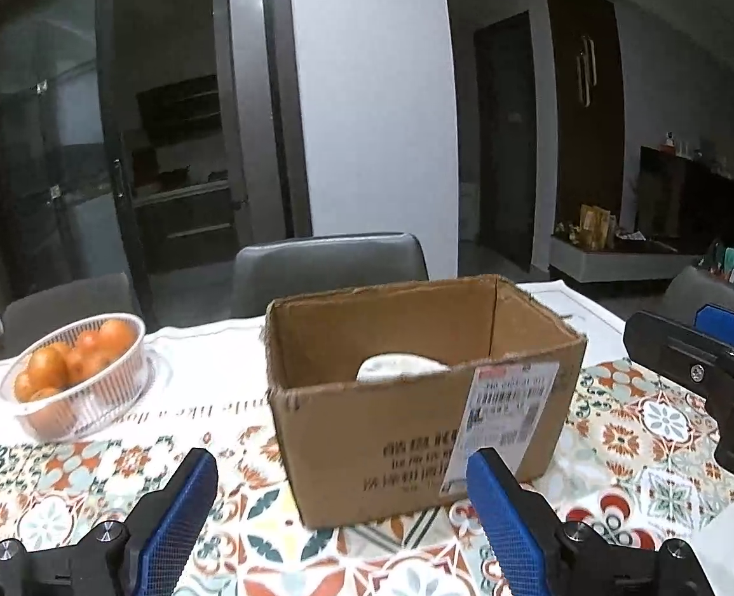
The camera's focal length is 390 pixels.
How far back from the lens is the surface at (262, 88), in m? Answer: 1.32
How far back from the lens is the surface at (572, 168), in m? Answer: 2.31
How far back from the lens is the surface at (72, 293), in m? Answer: 0.63
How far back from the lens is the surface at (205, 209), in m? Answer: 3.08
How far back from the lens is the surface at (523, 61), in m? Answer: 2.39
